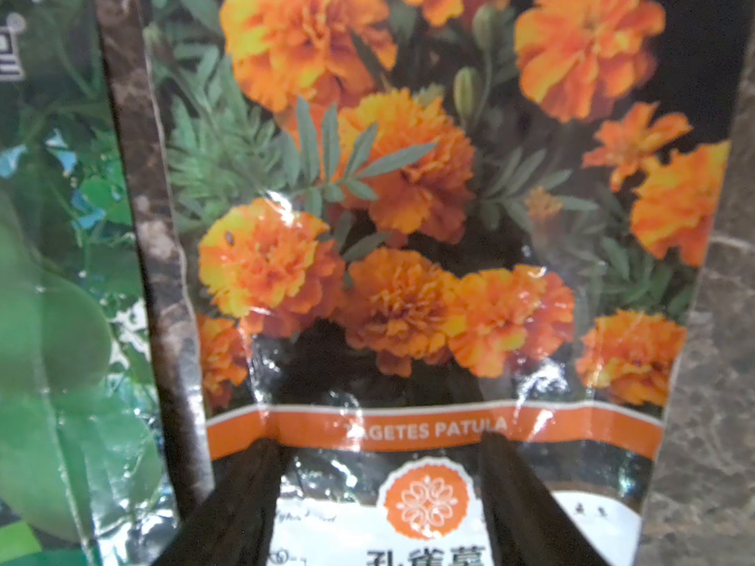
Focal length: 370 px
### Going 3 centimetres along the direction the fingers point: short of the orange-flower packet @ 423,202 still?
No.

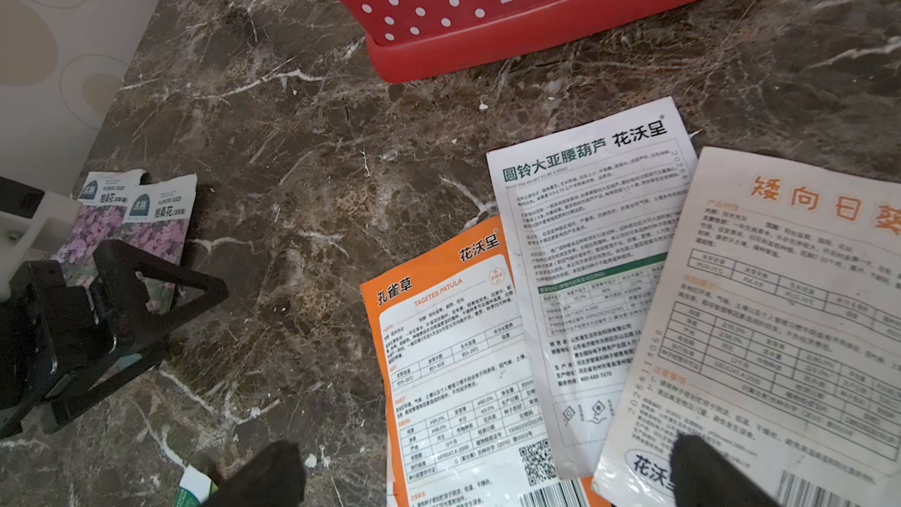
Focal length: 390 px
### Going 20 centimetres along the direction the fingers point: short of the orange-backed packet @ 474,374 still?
No.

